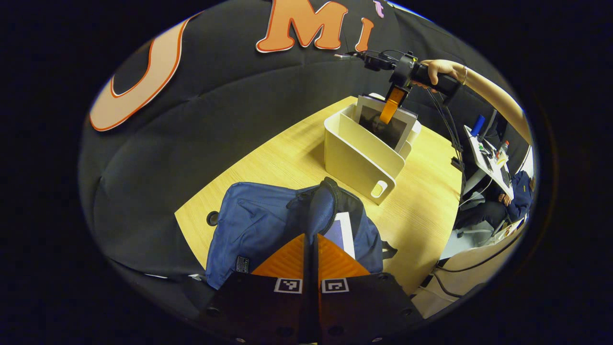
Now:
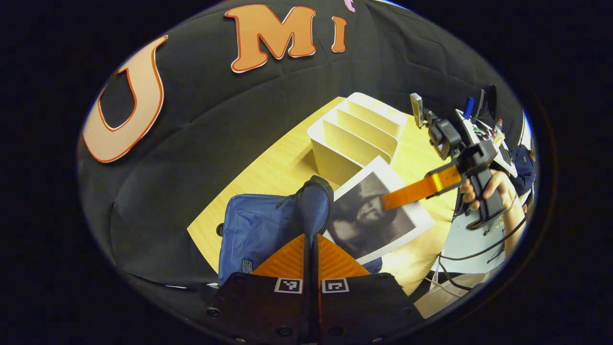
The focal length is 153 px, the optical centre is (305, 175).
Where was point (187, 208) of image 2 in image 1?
[178, 191]
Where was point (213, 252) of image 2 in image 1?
[200, 242]
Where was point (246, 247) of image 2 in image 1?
[243, 242]
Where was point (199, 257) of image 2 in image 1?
[184, 245]
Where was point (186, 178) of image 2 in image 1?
[182, 157]
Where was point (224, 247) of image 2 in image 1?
[216, 239]
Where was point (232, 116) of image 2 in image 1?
[244, 96]
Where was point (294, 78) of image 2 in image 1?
[314, 69]
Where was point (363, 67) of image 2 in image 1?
[380, 70]
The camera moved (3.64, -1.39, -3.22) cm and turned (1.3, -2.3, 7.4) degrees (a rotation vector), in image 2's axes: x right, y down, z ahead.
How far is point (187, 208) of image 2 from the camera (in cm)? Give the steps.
In image 1: (178, 191)
Lens distortion: too large to triangulate
Depth ≈ 42.4 cm
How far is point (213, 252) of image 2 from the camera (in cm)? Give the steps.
In image 1: (200, 242)
Lens distortion: too large to triangulate
Depth ≈ 39.9 cm
